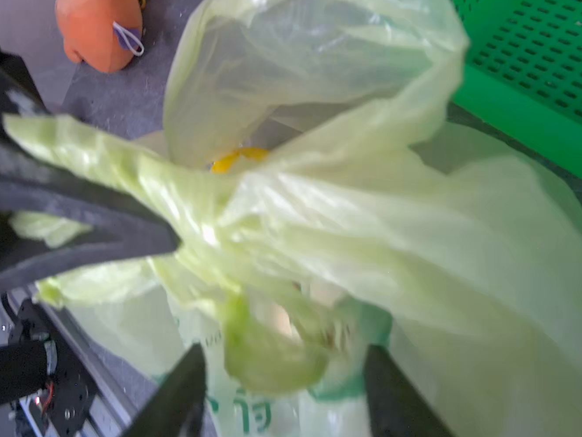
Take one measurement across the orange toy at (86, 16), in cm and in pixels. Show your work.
Actual size ≈ 9.7 cm
Edge pixels: (58, 24), (138, 3)
Apparent size = √((138 - 58)² + (24 - 3)²) = 83 px
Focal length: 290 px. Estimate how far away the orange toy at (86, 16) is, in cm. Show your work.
Depth = focal length × actual size / apparent size = 290 × 9.7 / 83 = 33.9 cm
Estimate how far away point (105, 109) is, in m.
0.431
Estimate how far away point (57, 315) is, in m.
0.393
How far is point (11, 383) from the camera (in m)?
0.328
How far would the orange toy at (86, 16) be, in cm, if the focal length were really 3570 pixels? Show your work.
Depth = focal length × actual size / apparent size = 3570 × 9.7 / 83 = 417.2 cm
